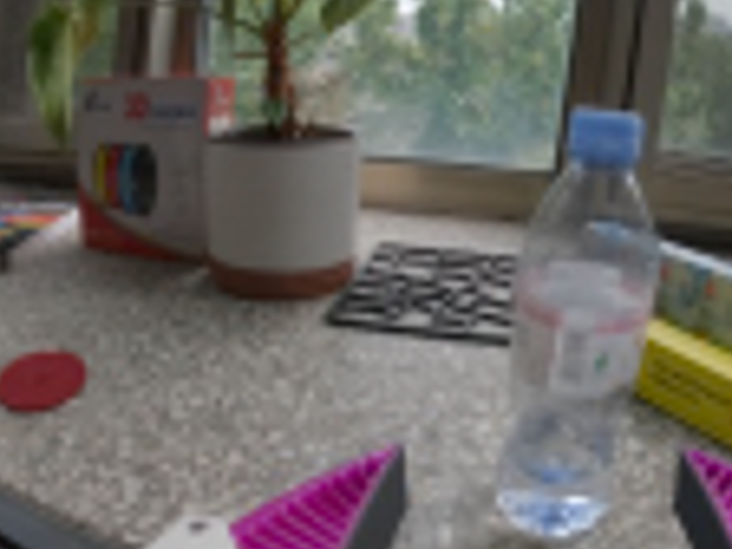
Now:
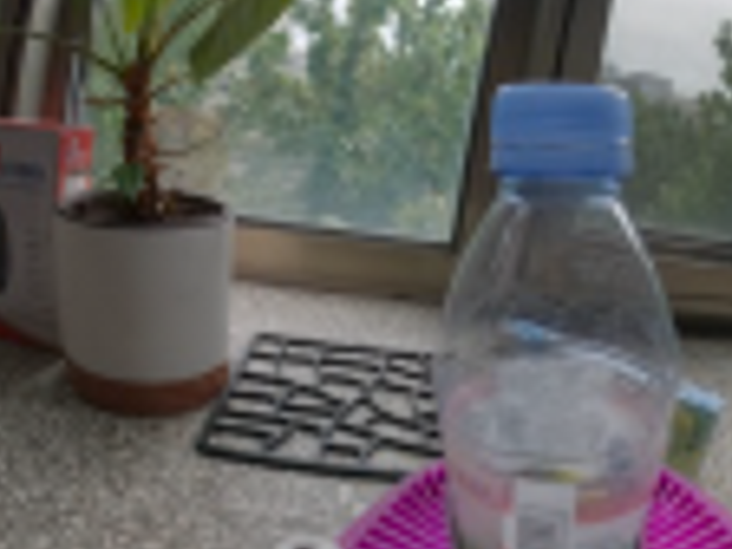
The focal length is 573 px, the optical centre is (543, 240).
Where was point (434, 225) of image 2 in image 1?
[543, 160]
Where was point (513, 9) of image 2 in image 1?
out of view
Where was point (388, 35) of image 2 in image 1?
out of view
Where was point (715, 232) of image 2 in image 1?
out of view
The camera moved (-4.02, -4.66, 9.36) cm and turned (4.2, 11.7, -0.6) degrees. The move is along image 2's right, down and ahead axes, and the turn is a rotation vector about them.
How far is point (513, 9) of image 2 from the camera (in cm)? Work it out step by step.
Match in image 1: out of view, so can't triangulate
Depth ≈ 75.0 cm
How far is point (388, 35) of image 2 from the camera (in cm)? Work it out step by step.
Match in image 1: out of view, so can't triangulate
Depth ≈ 73.8 cm
